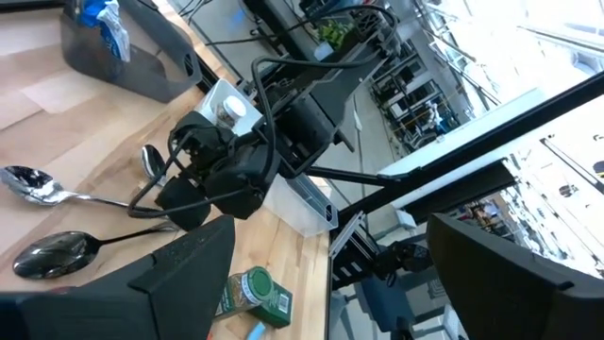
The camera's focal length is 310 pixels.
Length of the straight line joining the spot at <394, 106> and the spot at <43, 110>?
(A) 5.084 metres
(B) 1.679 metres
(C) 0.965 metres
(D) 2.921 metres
A

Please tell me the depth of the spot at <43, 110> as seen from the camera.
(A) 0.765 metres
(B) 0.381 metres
B

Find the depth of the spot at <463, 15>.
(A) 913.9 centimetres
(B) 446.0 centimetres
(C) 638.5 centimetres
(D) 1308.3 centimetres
B

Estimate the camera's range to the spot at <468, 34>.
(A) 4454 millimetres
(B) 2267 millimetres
A

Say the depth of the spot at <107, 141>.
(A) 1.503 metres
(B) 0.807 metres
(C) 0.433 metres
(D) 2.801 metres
C

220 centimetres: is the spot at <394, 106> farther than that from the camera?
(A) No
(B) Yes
B

